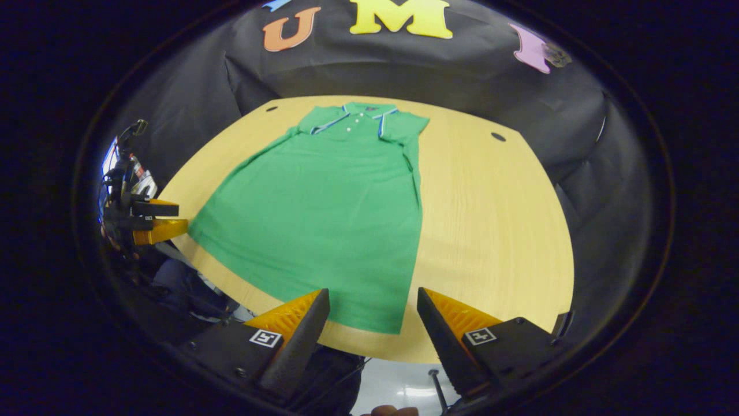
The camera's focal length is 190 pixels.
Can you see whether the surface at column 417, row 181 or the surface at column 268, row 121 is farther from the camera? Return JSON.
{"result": "surface at column 268, row 121"}

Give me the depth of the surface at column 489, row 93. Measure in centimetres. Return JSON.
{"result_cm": 41.7}

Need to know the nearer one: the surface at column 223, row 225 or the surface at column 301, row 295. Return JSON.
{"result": "surface at column 301, row 295"}

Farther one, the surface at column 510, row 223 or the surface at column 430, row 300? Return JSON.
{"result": "surface at column 510, row 223"}

